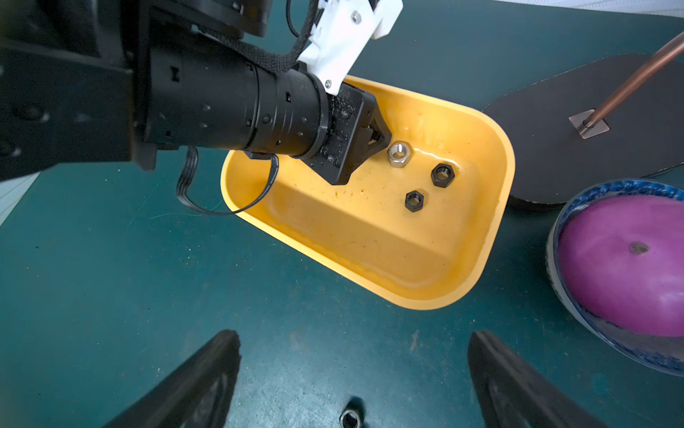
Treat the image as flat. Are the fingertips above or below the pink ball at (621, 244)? below
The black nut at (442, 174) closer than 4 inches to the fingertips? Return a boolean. false
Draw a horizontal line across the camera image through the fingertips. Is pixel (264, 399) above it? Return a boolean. false
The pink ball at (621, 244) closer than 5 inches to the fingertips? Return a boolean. false
